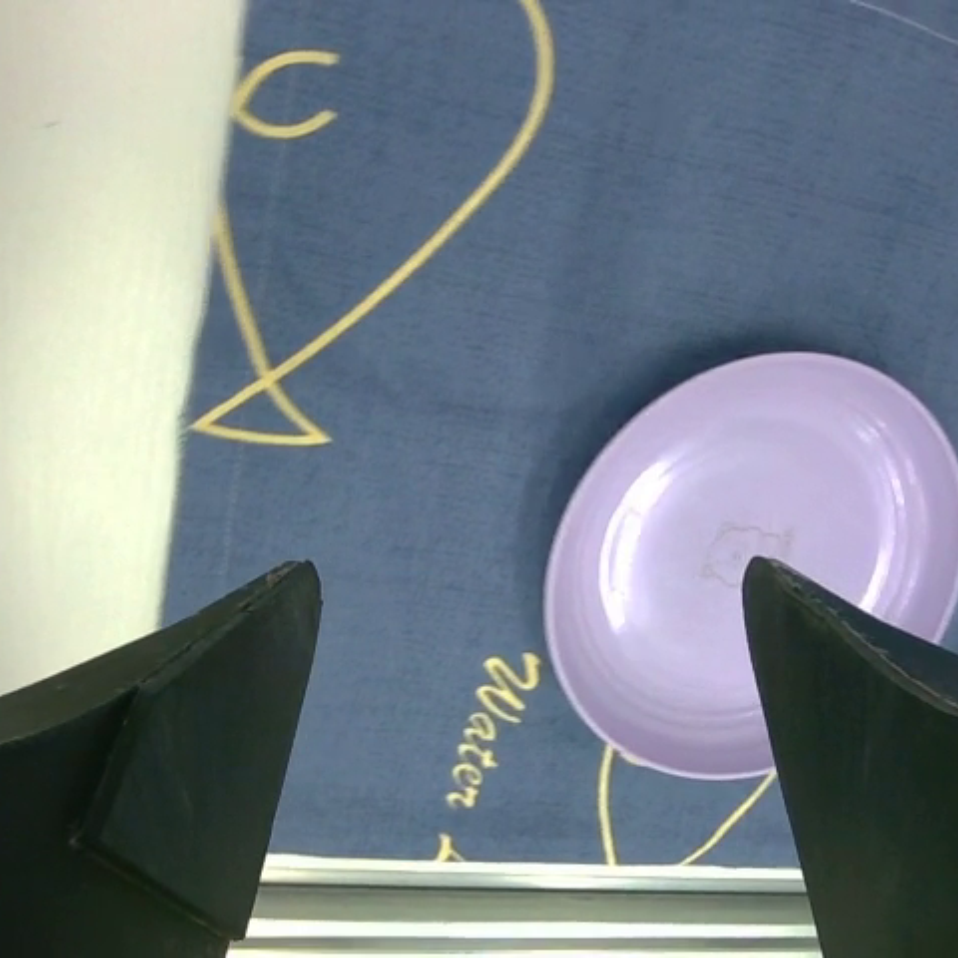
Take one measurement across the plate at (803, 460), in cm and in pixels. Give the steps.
Physical span ≈ 19.7 cm
Edge pixels: (567, 695), (932, 417)
Span in the image = √((932 - 567)² + (695 - 417)²) = 459 px
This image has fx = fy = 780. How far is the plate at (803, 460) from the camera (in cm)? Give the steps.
Distance = focal length · physical span / span in the image = 780 · 19.7 / 459 = 33.5 cm
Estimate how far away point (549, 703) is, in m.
0.360
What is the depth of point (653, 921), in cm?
41.8
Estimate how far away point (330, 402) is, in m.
0.301
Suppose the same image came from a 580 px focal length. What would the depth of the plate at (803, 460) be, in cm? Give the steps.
Distance = focal length · physical span / span in the image = 580 · 19.7 / 459 = 24.9 cm
